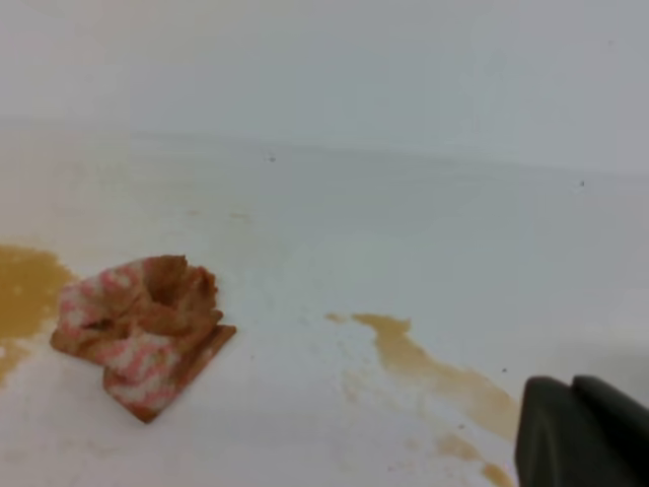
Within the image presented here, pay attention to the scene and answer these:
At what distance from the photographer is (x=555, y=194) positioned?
0.55m

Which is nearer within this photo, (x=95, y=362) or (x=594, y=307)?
(x=95, y=362)

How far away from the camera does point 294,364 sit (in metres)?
0.36

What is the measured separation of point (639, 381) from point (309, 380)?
201mm

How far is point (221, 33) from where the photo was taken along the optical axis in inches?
20.45

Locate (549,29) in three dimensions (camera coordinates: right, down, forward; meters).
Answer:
(0.185, -0.182, 0.489)

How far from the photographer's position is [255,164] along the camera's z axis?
1.834 feet

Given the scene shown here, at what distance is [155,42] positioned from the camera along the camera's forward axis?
1.743 feet

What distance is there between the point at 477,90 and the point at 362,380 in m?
0.30

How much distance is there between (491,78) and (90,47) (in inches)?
13.59

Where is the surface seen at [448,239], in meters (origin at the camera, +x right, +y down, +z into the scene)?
(0.107, -0.017, 0.486)

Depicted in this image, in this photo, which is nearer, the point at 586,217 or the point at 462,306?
the point at 462,306

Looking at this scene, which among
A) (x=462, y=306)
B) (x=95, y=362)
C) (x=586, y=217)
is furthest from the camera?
(x=586, y=217)

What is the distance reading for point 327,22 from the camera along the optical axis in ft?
1.65

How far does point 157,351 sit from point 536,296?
0.26 metres

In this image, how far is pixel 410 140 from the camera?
0.57 m

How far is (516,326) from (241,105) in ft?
1.02

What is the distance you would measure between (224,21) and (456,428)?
0.37m

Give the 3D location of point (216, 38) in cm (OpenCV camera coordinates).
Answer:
(-8.2, -18.8, 52.2)

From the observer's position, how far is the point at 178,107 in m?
0.57

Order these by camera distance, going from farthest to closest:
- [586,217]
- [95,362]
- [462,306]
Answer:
[586,217]
[462,306]
[95,362]

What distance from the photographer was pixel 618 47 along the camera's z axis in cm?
49.2

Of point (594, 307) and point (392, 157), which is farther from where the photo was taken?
point (392, 157)
